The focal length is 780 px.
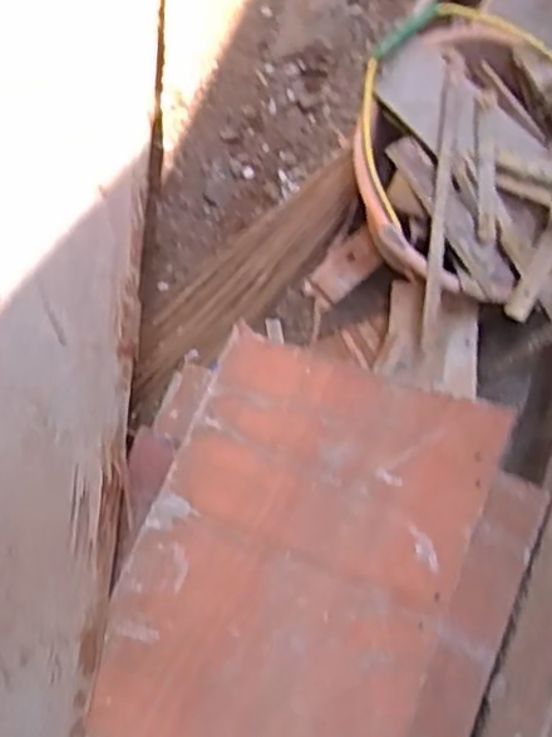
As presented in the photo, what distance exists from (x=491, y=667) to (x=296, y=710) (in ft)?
0.610

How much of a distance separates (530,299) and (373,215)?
0.211 metres

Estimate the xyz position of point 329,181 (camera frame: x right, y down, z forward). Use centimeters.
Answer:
(7.8, -27.8, 118.4)

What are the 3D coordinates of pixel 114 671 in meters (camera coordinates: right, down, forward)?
(-0.157, 0.295, 0.736)

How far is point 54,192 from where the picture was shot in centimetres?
82.5

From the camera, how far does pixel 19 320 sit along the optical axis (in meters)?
0.714

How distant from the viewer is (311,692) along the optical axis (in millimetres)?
715

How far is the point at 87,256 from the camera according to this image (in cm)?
83.7

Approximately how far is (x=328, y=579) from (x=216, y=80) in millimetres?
876

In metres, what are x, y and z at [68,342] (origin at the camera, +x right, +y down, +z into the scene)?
(-0.208, -0.026, 0.772)

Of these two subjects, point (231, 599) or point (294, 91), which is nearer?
point (231, 599)

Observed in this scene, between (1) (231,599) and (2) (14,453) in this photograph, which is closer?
(2) (14,453)

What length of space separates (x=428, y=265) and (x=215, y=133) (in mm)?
510

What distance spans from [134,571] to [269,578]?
0.140m

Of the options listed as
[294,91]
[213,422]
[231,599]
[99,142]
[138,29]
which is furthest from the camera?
[294,91]

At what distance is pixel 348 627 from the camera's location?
0.736 meters

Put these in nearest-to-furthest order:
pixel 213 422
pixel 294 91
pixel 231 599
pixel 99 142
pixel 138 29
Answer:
pixel 231 599 → pixel 213 422 → pixel 99 142 → pixel 138 29 → pixel 294 91

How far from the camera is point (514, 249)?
925 mm

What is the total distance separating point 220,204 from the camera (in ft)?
4.068

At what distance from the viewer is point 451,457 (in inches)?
31.33

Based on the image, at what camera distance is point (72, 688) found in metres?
0.669

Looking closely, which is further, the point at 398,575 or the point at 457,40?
the point at 457,40

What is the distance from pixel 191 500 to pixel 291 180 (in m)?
0.636
